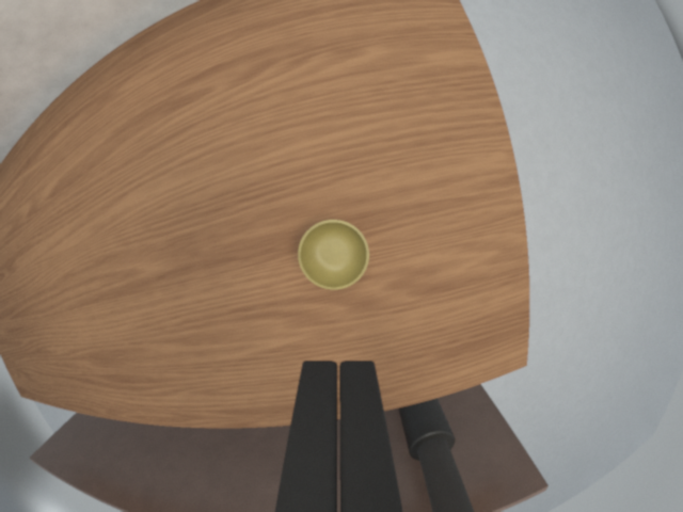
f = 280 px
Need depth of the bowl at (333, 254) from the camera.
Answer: 36.4 centimetres.
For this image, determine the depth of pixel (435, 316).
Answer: 38.5 centimetres.
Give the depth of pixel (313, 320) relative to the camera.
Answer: 38.7 centimetres.
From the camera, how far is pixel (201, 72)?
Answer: 31.7 centimetres.
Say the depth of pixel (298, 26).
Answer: 30.5 centimetres.
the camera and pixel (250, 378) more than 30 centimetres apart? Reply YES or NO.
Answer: YES.
